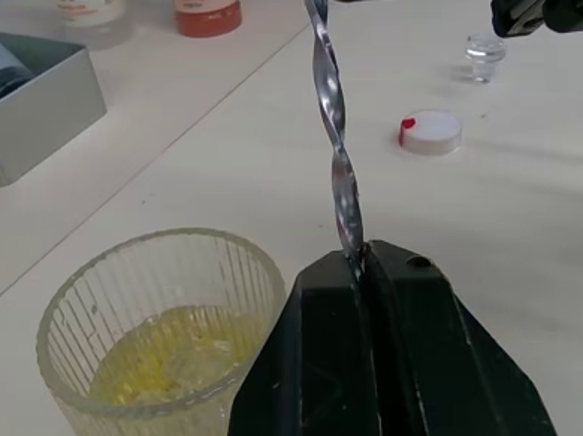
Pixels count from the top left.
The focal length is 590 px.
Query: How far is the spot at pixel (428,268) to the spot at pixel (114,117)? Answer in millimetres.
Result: They're about 409 millimetres apart.
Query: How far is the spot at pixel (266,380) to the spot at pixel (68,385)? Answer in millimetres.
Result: They're about 106 millimetres apart.
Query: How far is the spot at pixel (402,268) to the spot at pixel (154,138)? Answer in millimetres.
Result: They're about 363 millimetres apart.
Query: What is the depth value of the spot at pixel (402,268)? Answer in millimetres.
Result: It's about 80 millimetres away.
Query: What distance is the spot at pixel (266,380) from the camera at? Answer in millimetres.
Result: The camera is 66 millimetres from the spot at pixel (266,380).
